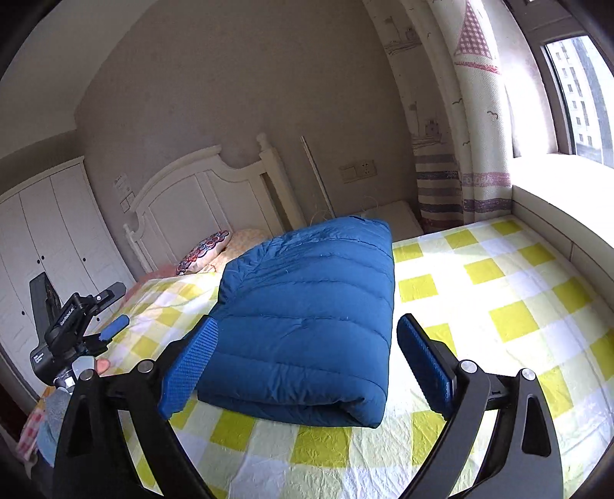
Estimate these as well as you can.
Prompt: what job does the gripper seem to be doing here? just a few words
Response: handling a folded blue quilt

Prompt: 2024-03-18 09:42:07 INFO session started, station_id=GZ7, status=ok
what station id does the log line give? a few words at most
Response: GZ7

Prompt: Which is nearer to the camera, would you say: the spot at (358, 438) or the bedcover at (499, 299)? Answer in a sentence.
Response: The spot at (358, 438) and the bedcover at (499, 299) differ in depth, and the closer of them is the spot at (358, 438).

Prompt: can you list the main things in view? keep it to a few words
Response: bed, blue quilt, pillows, headboard, curtain, wardrobe, window, grippers

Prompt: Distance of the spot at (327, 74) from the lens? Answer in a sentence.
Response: The picture puts the spot at (327, 74) at a depth of 0.888 m.

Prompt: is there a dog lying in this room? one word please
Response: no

